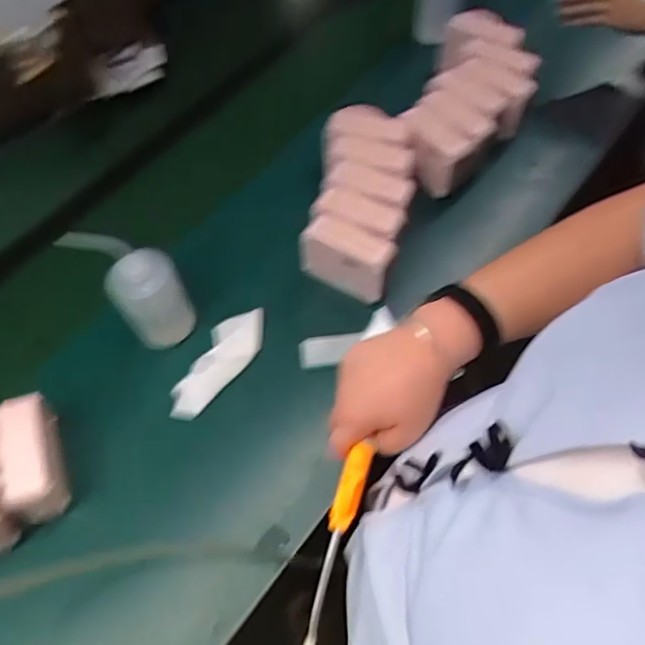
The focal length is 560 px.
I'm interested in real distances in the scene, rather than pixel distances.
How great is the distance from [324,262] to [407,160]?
0.201 metres

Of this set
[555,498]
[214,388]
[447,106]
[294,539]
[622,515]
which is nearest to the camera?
[622,515]

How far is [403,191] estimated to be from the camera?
78.7 cm

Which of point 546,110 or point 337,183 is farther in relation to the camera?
point 546,110

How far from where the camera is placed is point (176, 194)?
4.588ft

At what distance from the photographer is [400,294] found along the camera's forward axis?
895 mm

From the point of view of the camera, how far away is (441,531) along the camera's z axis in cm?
30.7

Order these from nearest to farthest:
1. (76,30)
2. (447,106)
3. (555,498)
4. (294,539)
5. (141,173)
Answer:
(555,498) → (294,539) → (447,106) → (76,30) → (141,173)

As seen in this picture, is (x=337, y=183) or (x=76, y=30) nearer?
(x=337, y=183)

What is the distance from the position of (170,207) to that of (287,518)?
3.235ft

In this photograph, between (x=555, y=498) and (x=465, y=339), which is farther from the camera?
(x=465, y=339)

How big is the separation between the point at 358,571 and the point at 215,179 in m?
1.116

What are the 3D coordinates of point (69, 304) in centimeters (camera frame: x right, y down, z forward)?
(-38.6, -2.7, 84.6)

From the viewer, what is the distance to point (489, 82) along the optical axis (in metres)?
0.859

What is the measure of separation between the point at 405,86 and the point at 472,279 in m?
0.740

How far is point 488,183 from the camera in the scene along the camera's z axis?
2.959ft

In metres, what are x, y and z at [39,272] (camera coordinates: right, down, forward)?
(-0.411, -0.072, 0.808)

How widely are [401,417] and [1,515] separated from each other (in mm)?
453

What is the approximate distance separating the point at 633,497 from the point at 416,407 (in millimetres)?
213

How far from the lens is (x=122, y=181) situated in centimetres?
123.3

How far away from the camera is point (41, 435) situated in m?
0.652

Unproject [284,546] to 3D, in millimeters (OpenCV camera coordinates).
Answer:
(-46, 268, 664)

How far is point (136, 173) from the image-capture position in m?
1.234
